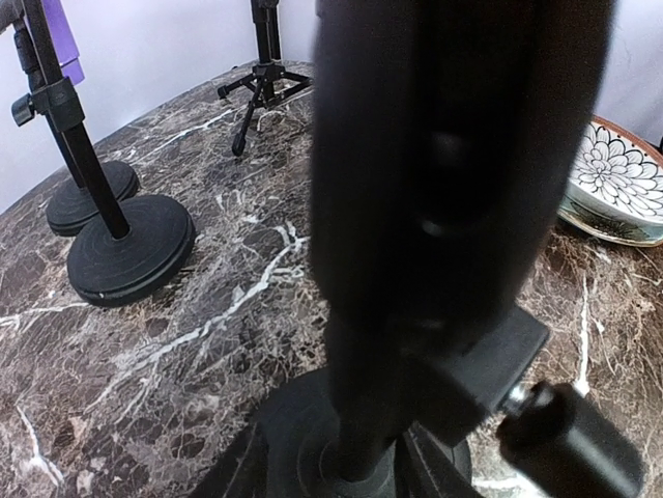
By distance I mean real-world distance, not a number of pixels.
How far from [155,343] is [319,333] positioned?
0.104m

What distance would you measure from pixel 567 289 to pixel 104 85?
1.977 ft

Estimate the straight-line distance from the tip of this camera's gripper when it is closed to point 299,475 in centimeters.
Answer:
6.4

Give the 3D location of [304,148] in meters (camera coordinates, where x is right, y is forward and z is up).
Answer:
(-0.020, 0.356, 0.104)

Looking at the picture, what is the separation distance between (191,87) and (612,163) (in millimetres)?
645

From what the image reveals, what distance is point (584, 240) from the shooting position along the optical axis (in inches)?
9.80

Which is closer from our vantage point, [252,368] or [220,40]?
[252,368]

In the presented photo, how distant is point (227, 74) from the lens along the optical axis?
57.1cm

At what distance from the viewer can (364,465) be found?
10.6 cm

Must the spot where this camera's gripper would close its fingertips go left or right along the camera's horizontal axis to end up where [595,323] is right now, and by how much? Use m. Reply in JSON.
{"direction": "right", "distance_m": 0.187}

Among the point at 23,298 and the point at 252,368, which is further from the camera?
the point at 23,298

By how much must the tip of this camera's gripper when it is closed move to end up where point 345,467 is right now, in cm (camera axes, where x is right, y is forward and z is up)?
(0.6, 2.2, -2.6)

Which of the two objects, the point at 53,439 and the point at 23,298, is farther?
the point at 23,298

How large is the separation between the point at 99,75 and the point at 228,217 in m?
0.355

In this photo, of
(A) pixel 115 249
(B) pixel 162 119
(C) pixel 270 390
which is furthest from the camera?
(B) pixel 162 119

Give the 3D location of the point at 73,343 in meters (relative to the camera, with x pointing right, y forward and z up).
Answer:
(-0.175, 0.201, -0.065)

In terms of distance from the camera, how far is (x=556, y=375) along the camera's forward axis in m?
0.173

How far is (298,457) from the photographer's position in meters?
0.142

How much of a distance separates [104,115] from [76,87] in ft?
0.218

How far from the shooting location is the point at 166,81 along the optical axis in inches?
20.00

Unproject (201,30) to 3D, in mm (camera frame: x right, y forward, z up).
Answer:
(-214, 519, 386)

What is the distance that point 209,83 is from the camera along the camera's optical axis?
539mm

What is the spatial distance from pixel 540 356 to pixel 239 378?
0.591 ft

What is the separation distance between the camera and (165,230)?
0.251m

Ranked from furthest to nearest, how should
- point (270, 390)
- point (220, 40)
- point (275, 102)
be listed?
point (220, 40)
point (275, 102)
point (270, 390)

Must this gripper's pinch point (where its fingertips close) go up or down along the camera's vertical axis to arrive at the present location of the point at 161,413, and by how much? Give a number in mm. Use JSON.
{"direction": "down", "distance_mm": 37}

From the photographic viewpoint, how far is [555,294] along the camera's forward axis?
0.214 metres
